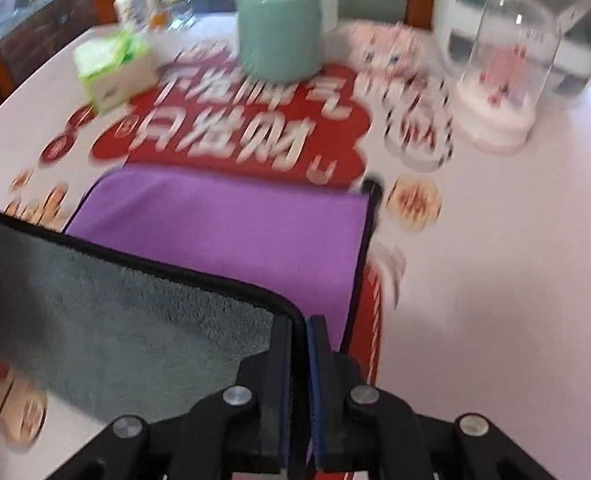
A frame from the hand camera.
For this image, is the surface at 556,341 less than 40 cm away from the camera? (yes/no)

Yes.

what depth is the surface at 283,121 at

Around 38.3 cm.

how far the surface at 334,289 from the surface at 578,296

About 23.4 cm.

